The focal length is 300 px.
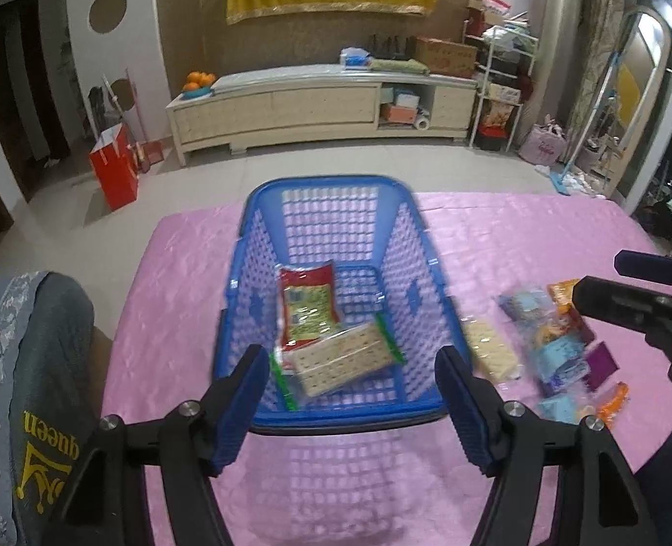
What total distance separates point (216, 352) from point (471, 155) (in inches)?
69.94

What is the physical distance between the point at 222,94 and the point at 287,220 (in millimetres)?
1317

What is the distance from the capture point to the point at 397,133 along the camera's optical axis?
1.56 m

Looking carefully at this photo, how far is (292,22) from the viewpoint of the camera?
1.25m

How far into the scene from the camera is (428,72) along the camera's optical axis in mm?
1286

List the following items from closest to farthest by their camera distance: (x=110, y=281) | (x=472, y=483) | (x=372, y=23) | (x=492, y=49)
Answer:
1. (x=472, y=483)
2. (x=110, y=281)
3. (x=492, y=49)
4. (x=372, y=23)

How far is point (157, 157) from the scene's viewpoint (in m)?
1.58

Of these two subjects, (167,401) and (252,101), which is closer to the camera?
(167,401)

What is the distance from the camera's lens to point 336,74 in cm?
126.1

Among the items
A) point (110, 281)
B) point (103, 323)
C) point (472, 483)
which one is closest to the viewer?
point (472, 483)

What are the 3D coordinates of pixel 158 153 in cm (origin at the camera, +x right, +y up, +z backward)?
(-117.5, 77.3, -159.2)

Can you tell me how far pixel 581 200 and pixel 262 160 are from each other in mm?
1425

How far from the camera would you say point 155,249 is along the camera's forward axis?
1.447 ft

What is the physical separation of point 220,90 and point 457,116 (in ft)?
4.37

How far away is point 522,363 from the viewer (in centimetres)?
30.8

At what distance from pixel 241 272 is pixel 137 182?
1631mm

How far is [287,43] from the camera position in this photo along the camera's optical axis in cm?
135.4

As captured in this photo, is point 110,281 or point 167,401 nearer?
point 167,401

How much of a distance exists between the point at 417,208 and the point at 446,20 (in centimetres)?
187.8

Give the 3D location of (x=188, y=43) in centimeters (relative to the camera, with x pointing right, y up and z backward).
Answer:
(-90.7, 135.9, -122.6)

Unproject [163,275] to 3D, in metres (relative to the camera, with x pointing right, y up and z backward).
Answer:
(-0.266, -0.005, -0.404)

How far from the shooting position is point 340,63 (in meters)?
1.49
